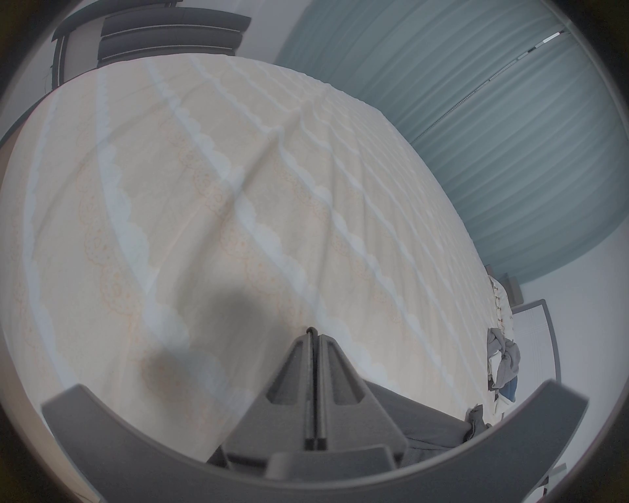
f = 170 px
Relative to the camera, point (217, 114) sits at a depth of 5.2 in.
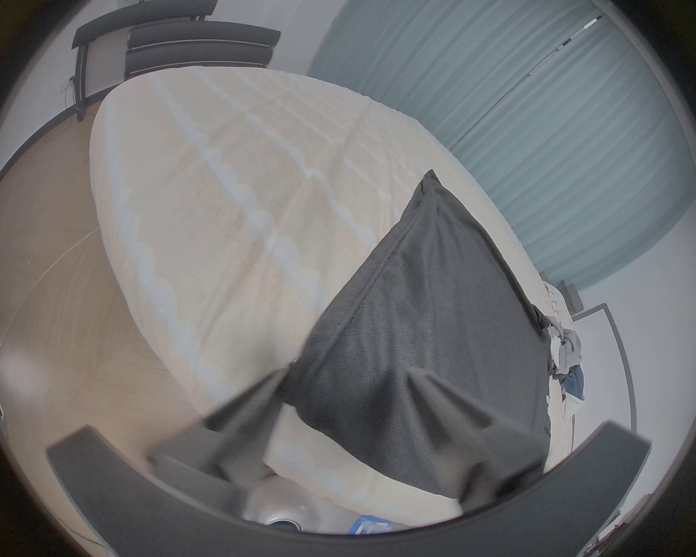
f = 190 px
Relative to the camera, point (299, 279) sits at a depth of 4.4 in.
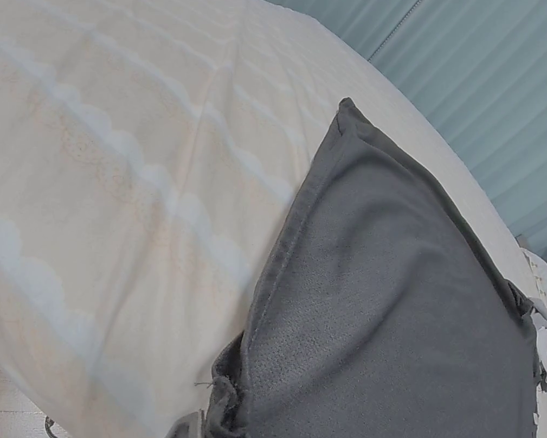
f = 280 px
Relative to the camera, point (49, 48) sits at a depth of 5.9 in.
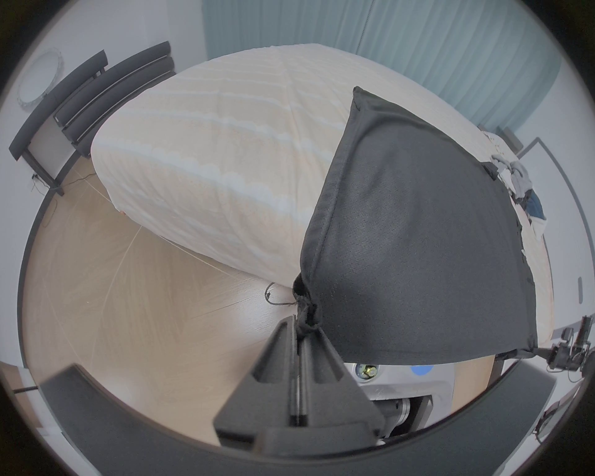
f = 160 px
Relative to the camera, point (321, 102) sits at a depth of 8.3 in.
